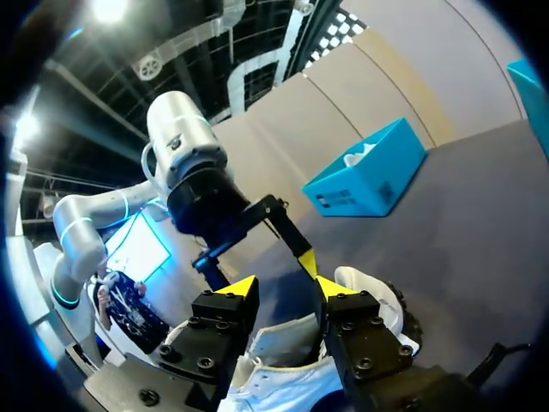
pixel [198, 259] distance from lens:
19.1 centimetres
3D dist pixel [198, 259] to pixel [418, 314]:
27.0 centimetres
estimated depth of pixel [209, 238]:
19.7 centimetres
